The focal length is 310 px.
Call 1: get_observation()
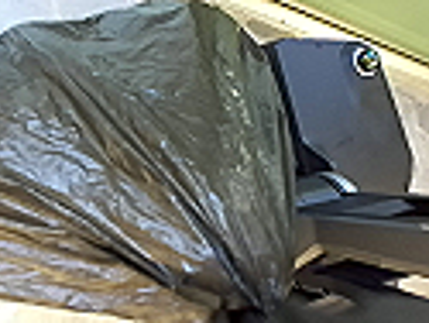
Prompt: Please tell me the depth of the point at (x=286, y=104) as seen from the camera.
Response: 55.3 centimetres

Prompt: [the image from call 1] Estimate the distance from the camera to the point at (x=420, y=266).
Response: 24.3 centimetres

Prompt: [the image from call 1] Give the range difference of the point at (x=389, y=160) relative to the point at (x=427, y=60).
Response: -50.5 centimetres

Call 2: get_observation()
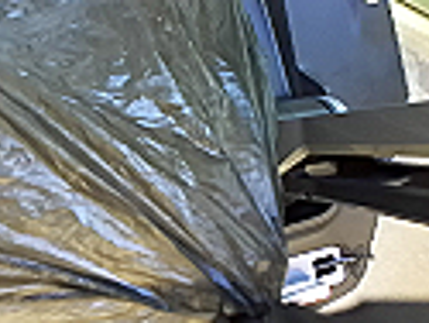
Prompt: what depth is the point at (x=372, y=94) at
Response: 57.2 centimetres

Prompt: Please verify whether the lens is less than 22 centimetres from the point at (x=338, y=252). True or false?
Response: false

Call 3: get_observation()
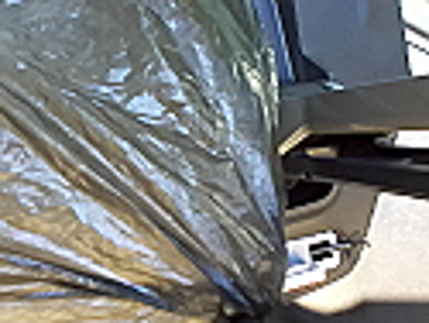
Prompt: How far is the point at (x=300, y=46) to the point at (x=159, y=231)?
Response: 46.8 centimetres

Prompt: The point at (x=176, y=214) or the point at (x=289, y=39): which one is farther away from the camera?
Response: the point at (x=289, y=39)

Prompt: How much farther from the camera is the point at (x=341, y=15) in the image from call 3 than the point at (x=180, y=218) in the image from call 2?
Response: 41.7 centimetres

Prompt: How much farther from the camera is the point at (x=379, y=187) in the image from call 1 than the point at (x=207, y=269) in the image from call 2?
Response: 46.0 centimetres

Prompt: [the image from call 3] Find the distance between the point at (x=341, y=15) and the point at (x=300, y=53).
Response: 11.2 centimetres

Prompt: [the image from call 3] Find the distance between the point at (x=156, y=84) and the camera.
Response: 13.4 centimetres

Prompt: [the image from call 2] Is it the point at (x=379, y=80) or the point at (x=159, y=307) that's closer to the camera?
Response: the point at (x=159, y=307)

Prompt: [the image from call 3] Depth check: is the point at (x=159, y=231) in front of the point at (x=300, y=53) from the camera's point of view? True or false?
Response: true

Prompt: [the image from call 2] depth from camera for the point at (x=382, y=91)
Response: 58.2 centimetres

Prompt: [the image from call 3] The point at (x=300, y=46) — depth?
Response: 50.8 centimetres

